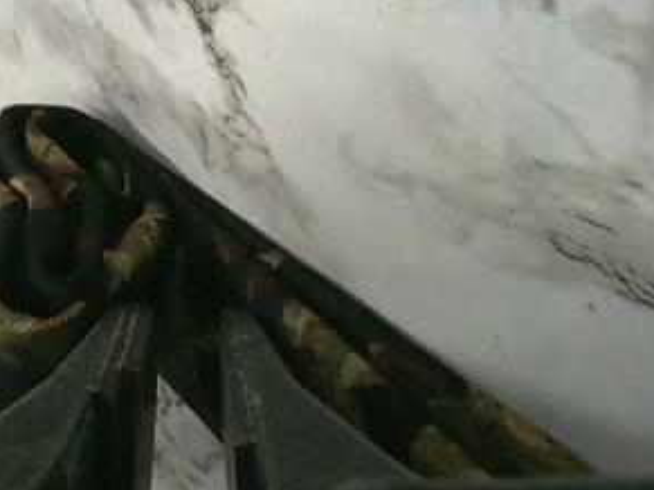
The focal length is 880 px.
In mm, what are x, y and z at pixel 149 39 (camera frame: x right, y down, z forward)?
(-34, -40, 166)

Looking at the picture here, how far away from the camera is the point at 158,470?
0.642 feet

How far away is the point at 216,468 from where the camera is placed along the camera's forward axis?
178mm

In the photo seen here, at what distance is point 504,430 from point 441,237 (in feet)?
0.088

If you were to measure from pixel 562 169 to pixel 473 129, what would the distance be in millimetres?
13

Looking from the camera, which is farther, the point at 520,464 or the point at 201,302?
the point at 201,302

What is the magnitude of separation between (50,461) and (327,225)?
6.9cm

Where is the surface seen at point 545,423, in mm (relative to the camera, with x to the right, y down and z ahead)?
(28, 23, 118)

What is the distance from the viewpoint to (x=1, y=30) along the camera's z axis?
0.693ft

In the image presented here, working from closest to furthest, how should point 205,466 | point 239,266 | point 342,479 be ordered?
point 342,479 < point 239,266 < point 205,466

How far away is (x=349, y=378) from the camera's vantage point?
0.126 m

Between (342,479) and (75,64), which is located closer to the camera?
(342,479)

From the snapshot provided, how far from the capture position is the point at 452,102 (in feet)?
0.387

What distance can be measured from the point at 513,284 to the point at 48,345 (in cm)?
6.9

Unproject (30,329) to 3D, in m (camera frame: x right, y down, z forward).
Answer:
(-0.045, 0.013, 0.131)

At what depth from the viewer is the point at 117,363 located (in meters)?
0.114

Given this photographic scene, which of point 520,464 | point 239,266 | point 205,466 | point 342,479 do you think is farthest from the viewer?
point 205,466

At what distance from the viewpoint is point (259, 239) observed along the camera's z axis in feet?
0.492

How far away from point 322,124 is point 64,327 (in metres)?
0.051

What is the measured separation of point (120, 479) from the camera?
4.66 inches

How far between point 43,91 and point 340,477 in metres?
0.151

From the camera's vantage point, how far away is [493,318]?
121 mm
